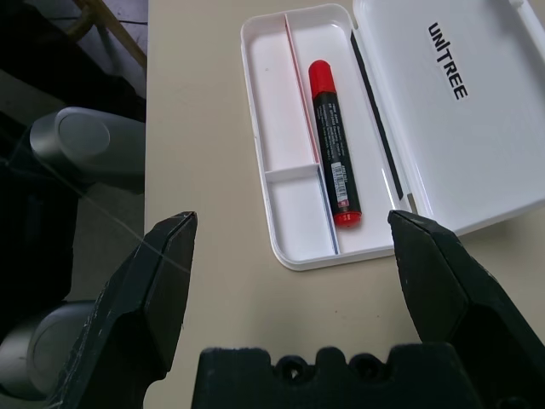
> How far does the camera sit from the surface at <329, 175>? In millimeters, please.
Close to 215 millimeters.
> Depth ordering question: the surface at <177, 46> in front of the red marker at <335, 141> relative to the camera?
no
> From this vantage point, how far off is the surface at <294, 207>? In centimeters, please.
It's 21.9 centimeters away.
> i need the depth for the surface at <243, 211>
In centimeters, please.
22.5 centimeters from the camera.
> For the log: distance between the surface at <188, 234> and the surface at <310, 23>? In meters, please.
It's about 0.231 meters.
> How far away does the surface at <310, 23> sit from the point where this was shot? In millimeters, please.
The depth is 269 millimeters.
